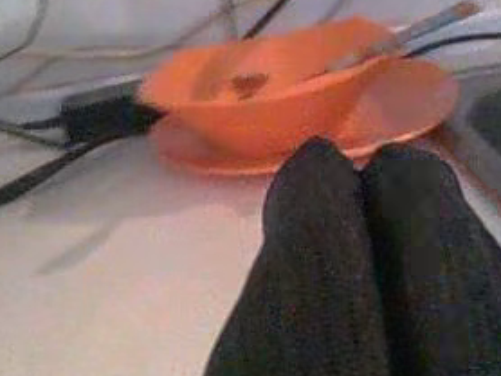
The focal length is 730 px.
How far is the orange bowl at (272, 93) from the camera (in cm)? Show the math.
Actual size ≈ 12.8 cm
Opposite edges: (169, 113), (375, 74)
Apparent size = √((375 − 169)² + (113 − 74)²) = 210 px
Depth = focal length × actual size ÷ apparent size = 730 × 12.8 ÷ 210 = 44.5 cm
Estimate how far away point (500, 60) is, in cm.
64.5
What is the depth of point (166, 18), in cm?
64.3
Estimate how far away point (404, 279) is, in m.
0.072
